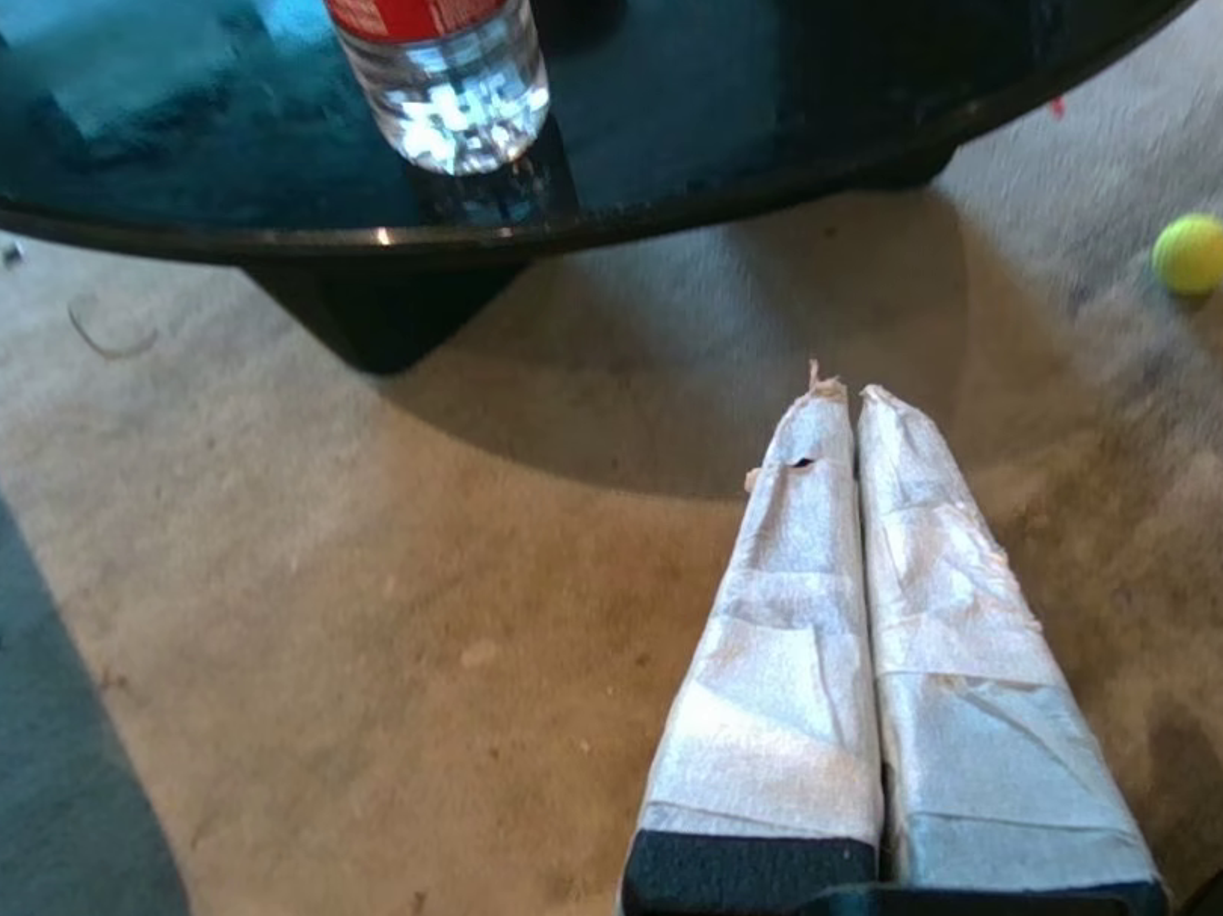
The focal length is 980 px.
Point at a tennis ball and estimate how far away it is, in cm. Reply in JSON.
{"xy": [1196, 242], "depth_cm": 85.0}
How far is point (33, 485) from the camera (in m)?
0.82
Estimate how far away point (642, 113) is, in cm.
38.4
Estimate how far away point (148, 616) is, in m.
0.76
